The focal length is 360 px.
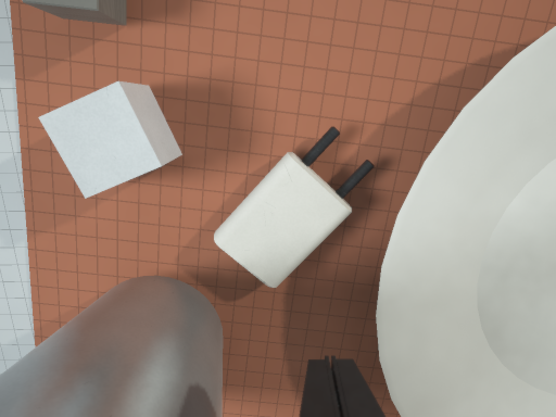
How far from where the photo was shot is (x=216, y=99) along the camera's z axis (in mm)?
141

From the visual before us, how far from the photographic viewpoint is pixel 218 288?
0.164 m

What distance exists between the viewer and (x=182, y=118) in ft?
0.470

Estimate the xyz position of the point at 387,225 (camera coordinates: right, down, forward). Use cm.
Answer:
(4.7, 0.7, 15.7)

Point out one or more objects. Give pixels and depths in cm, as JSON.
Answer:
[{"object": "cube", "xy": [111, 136], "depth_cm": 11.7}, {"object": "plug", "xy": [287, 215], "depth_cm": 14.0}]

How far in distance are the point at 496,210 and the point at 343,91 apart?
3.14 inches

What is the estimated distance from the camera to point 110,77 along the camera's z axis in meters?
0.139

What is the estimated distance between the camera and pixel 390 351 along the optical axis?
147 mm

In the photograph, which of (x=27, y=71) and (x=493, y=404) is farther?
(x=493, y=404)

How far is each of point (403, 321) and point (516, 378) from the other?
78 millimetres

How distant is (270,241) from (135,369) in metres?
0.065

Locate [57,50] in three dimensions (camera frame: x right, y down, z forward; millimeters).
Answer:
(-83, -59, 136)

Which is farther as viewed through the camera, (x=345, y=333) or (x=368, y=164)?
(x=345, y=333)

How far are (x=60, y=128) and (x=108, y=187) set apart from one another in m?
0.023

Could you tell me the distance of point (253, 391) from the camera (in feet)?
0.590

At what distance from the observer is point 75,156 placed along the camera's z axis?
11.8cm

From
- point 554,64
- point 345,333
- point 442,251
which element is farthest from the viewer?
point 345,333

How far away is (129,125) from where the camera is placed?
11.6 cm
